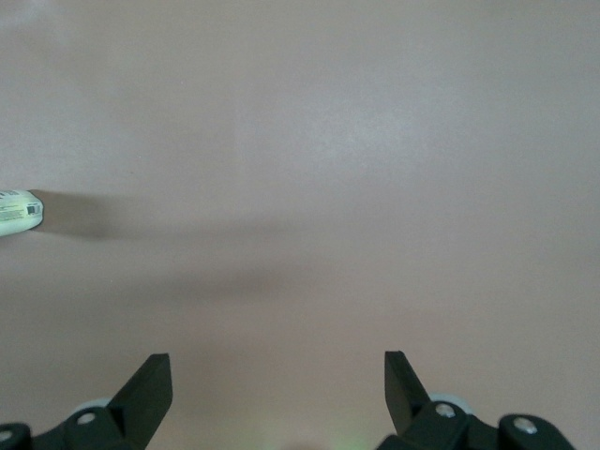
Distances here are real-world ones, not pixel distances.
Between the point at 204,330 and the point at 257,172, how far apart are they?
0.314 m

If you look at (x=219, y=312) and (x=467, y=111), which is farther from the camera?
(x=219, y=312)

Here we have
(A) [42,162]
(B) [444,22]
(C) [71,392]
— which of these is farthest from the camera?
(C) [71,392]

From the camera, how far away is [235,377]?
699 mm

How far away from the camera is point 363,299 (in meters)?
0.670

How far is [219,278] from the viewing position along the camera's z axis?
668 millimetres

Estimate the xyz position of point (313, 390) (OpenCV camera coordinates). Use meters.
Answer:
(0.022, 0.318, 0.701)

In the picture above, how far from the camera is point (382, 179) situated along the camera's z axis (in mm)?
634

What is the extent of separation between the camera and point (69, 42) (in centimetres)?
60.6

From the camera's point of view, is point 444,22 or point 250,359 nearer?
point 444,22

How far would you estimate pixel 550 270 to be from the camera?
0.655 metres

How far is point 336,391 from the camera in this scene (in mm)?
701

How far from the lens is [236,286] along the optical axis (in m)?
0.670

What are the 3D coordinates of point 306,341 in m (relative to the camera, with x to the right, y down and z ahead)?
(0.007, 0.218, 0.685)

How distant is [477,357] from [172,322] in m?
0.584

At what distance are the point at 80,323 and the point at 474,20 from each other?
0.887 m

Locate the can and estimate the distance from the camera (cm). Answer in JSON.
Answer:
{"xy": [19, 211], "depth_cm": 59.0}

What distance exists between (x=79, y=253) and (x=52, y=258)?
53mm
